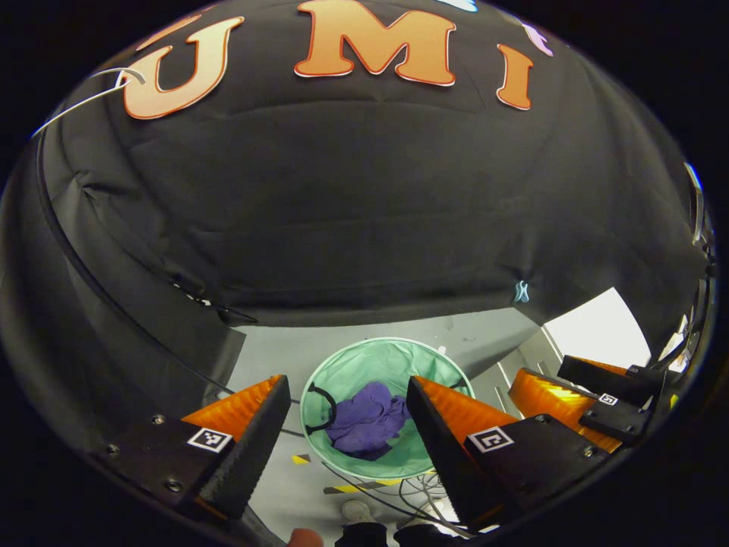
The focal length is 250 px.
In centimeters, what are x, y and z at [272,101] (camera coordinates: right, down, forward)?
(-18.2, -40.7, 35.3)

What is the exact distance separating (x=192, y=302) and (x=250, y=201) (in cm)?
53.0

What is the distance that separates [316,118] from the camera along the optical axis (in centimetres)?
41.0

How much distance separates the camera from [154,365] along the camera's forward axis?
0.53m

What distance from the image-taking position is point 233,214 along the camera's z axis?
57.0 centimetres

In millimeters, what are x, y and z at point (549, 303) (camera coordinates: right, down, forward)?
(849, 149, 866)

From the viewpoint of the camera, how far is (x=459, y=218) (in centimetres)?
69.0

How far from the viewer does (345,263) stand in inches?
30.83

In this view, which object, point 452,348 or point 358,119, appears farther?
point 452,348

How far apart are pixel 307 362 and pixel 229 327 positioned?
408 mm

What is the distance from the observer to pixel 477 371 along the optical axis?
876mm

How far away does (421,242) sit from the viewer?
74.9cm

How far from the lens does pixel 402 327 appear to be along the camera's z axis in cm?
105.0

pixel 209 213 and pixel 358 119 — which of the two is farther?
pixel 209 213

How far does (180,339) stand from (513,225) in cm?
131.6

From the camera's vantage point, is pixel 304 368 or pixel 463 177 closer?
pixel 463 177

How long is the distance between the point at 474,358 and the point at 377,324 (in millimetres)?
473
